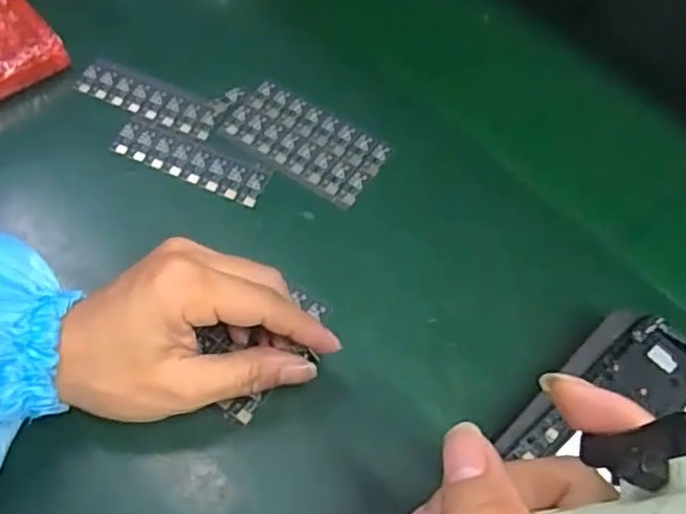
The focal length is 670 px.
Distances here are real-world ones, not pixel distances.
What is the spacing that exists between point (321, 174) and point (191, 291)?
0.475 ft

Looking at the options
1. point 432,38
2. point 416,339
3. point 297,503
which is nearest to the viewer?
point 297,503

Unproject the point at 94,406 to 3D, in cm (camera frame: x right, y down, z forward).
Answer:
(-10.5, 6.3, 27.3)

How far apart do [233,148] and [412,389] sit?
173 mm

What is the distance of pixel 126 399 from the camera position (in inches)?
10.58

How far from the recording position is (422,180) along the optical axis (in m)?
0.392

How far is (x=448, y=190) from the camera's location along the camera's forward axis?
0.395 metres

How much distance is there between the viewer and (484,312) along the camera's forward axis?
0.356m

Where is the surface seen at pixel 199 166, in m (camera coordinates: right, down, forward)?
(-0.083, -0.052, 0.379)

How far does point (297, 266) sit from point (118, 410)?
12.1 cm

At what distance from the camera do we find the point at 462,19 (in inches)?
18.17

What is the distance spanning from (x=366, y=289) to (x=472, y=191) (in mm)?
98

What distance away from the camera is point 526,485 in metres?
0.191

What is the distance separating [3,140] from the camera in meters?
0.388

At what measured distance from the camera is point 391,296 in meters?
0.349

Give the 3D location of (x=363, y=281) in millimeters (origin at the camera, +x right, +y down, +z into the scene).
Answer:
(11, 12, 351)

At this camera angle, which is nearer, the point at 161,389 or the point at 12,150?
the point at 161,389

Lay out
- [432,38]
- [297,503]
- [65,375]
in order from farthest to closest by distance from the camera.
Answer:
1. [432,38]
2. [297,503]
3. [65,375]

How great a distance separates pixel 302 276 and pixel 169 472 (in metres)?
0.116

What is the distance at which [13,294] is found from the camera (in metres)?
0.282

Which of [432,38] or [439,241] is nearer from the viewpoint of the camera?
[439,241]

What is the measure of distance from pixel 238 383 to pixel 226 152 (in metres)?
0.160

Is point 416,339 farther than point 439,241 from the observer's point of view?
No
